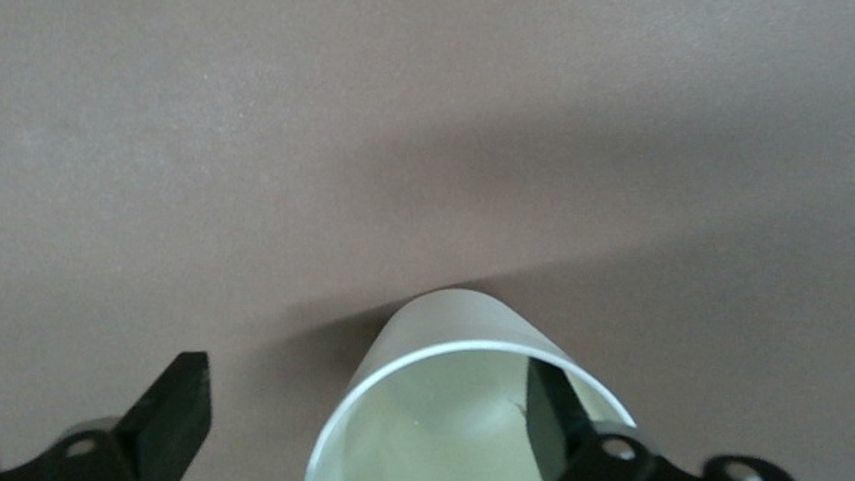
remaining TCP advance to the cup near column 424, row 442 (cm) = 4
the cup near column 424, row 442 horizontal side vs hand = right
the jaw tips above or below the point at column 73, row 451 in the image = above
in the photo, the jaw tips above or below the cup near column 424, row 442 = above
